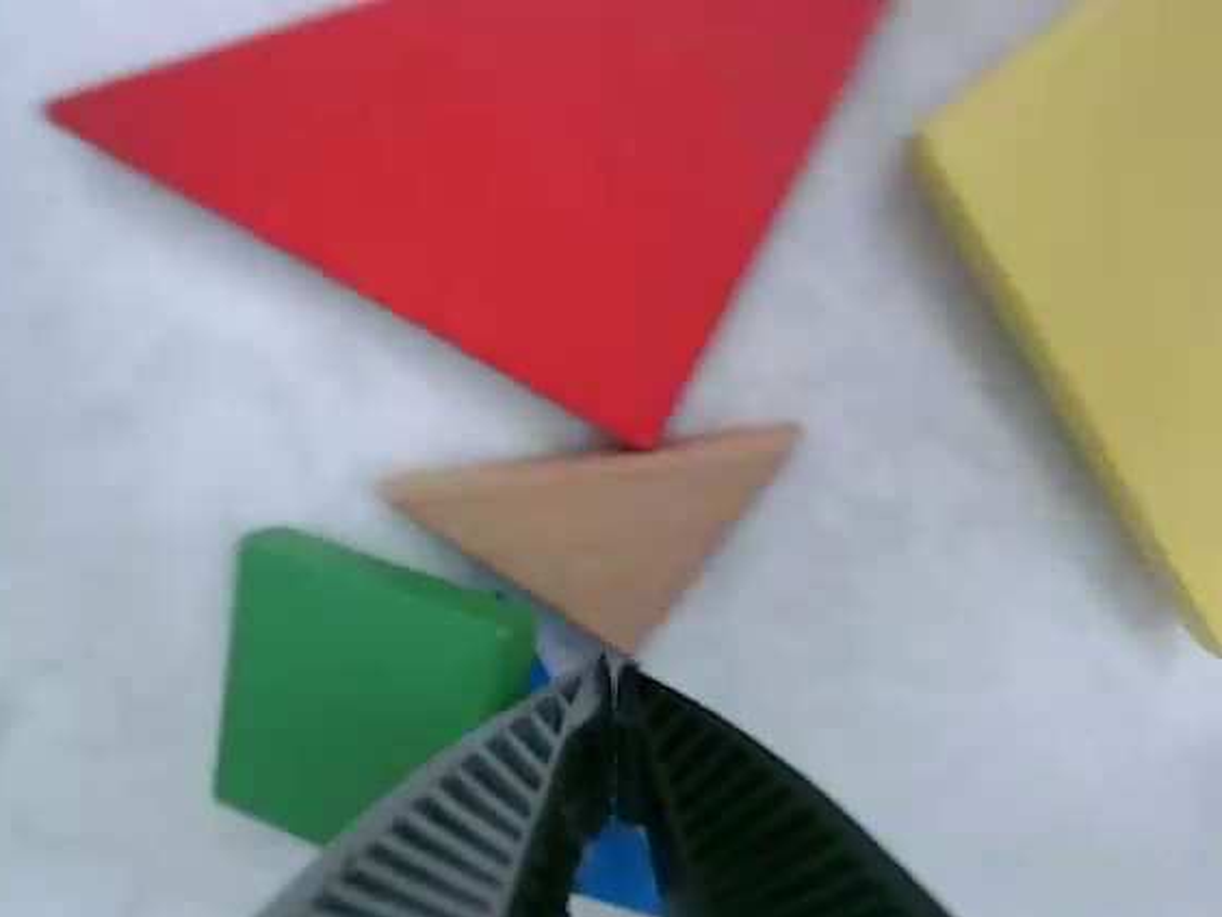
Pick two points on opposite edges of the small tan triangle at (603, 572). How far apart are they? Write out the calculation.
Physical span: about 2.4 cm
Edge pixels: (588, 454), (614, 649)
Span in pixels = sqrt((614 - 588)^2 + (649 - 454)^2) = 197 px
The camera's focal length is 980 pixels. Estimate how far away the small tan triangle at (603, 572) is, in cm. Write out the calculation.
Depth = focal length * physical span / span in pixels = 980 * 2.4 / 197 = 11.9 cm
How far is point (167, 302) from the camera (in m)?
0.117
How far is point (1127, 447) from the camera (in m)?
0.112
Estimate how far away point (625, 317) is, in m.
0.110
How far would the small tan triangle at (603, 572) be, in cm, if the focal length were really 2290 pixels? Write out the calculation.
Depth = focal length * physical span / span in pixels = 2290 * 2.4 / 197 = 27.9 cm
